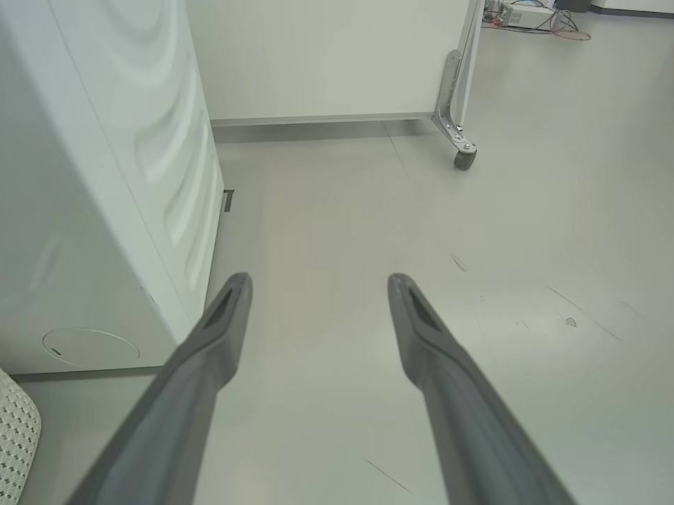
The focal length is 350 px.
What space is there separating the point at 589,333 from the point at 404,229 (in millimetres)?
349

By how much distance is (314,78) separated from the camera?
32.67 inches

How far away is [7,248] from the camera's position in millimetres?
268

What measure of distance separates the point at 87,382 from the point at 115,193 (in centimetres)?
32.3

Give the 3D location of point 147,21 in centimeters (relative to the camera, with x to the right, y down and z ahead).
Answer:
(-21.2, -26.0, 37.9)

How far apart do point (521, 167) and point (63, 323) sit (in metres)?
0.982

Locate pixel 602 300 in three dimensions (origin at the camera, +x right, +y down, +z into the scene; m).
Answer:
(0.445, 0.081, 0.600)

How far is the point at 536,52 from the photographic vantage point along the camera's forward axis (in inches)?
64.41

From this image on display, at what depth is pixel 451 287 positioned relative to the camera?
605mm

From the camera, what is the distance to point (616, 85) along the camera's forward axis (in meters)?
1.369

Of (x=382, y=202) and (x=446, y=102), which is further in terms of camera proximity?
(x=446, y=102)

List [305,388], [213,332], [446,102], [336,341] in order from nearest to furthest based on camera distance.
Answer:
1. [213,332]
2. [305,388]
3. [336,341]
4. [446,102]

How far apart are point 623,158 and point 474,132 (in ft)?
1.253

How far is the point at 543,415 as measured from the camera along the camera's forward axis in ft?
1.481

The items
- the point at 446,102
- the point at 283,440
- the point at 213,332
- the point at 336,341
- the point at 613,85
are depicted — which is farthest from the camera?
the point at 613,85

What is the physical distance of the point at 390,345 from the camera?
513 mm

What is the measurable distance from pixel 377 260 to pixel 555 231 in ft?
1.243

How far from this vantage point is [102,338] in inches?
14.49

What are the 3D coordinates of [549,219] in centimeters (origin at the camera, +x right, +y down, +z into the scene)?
(44.0, -6.7, 75.5)

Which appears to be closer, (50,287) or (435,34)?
(50,287)

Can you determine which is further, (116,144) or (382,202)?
(382,202)

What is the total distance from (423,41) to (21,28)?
81.7 cm

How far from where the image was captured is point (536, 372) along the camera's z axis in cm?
49.6
